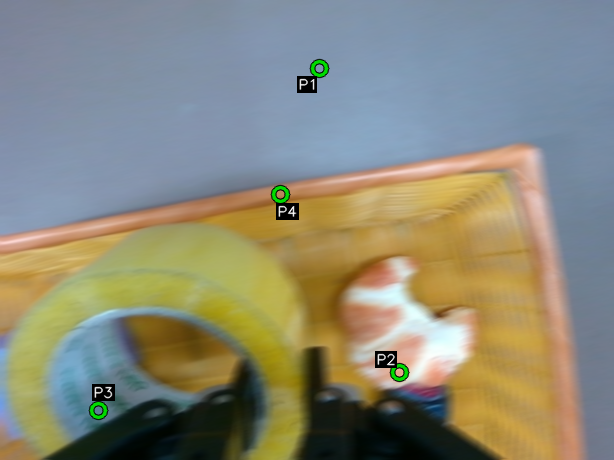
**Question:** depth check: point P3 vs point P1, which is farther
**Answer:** Point P1.

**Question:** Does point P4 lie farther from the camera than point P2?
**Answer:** No.

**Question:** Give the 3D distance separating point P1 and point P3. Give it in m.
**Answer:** Around 0.245 m.

